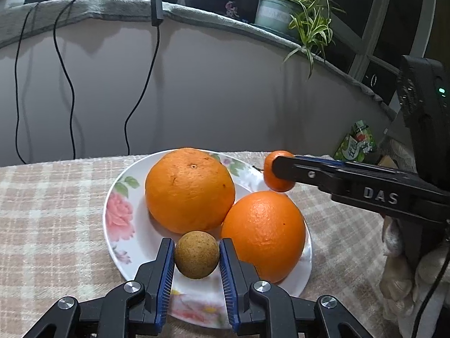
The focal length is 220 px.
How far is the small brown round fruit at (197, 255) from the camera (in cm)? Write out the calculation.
Actual span ≈ 2.5 cm
Edge pixels: (197, 230), (197, 279)
Span in pixels = 279 - 230 = 49 px
Distance from the camera = focal length × actual span / span in pixels = 220 × 2.5 / 49 = 11.2 cm
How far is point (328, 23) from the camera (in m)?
0.280
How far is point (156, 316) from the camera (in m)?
0.065
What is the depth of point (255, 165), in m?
0.308
